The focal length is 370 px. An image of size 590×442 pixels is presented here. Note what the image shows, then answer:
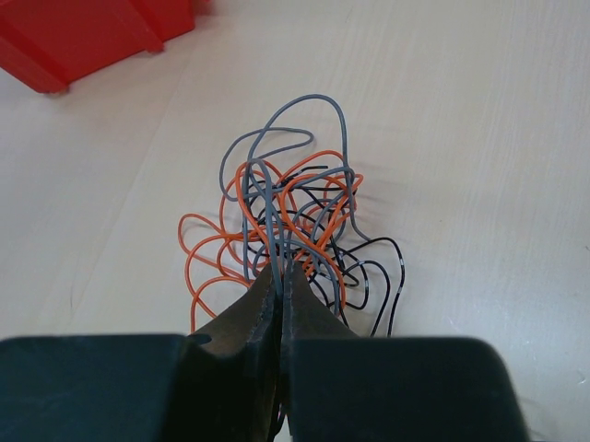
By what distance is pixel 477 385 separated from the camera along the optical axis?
31 millimetres

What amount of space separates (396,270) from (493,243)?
0.159 ft

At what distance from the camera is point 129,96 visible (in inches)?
10.92

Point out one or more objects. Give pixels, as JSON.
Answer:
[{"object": "grey wire", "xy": [343, 138]}]

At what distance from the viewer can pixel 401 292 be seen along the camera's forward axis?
0.18 m

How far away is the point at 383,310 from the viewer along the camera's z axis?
0.18 metres

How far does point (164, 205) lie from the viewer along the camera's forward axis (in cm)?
23.7

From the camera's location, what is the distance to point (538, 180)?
18.1 centimetres

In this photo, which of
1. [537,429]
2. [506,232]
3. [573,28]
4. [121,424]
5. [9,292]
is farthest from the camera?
[9,292]

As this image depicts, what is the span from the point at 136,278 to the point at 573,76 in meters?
0.27

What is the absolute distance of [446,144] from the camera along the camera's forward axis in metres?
0.20

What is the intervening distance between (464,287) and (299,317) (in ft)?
0.39

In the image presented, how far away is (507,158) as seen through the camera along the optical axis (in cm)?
18.9

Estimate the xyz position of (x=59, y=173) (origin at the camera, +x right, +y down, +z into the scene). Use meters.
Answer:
(-0.179, -0.038, 0.272)

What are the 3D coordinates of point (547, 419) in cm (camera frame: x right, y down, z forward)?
(10.6, 8.3, 15.2)

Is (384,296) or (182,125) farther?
(182,125)

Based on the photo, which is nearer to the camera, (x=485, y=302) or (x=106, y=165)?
(x=485, y=302)

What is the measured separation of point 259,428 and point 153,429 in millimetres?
47
